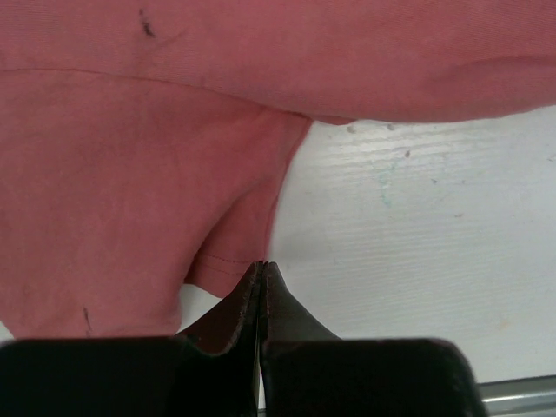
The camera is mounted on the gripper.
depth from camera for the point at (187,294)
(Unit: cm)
About 18.7 centimetres.
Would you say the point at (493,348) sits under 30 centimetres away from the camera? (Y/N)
Y.
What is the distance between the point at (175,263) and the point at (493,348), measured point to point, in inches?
About 7.7 inches.
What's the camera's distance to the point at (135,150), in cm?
About 14.9 centimetres.
